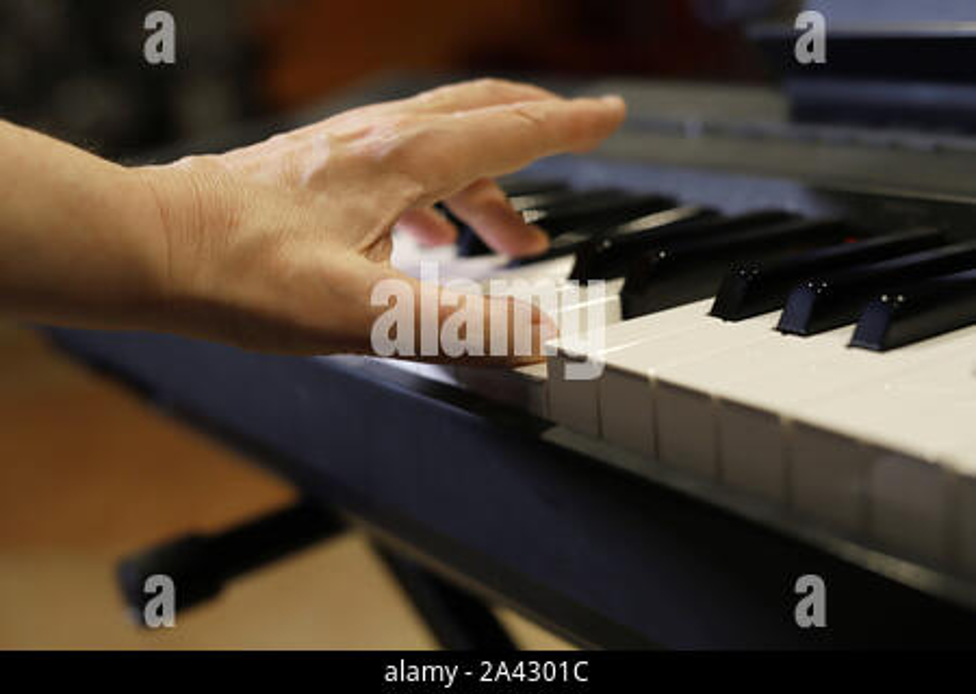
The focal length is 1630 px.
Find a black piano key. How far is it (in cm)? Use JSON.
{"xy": [792, 272], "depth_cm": 51.2}
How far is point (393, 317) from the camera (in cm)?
48.8
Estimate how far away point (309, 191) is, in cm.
51.1
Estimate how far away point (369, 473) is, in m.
0.556
